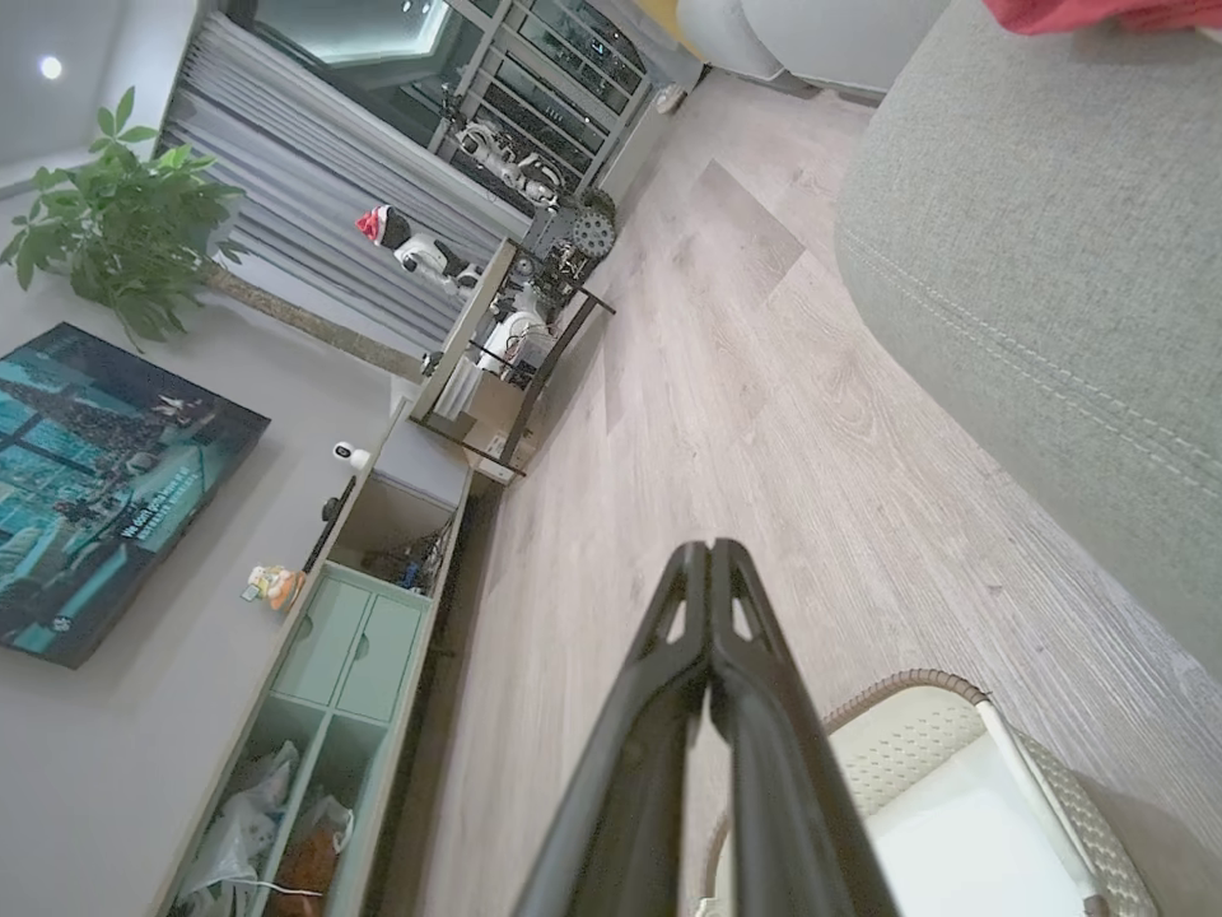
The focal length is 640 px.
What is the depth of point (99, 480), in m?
1.937
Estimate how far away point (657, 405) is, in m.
1.575
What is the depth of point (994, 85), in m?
0.318
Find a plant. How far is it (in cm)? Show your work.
Pixel: (127, 217)
Edges: (75, 292), (194, 153)
Apparent size = sqrt((194 - 75)^2 + (292 - 153)^2) = 183 px
Physical size: about 75.0 cm
Distance = focal length * physical size / apparent size = 640 * 75.0 / 183 = 262.3 cm
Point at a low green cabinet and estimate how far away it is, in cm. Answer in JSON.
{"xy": [337, 664], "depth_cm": 166.7}
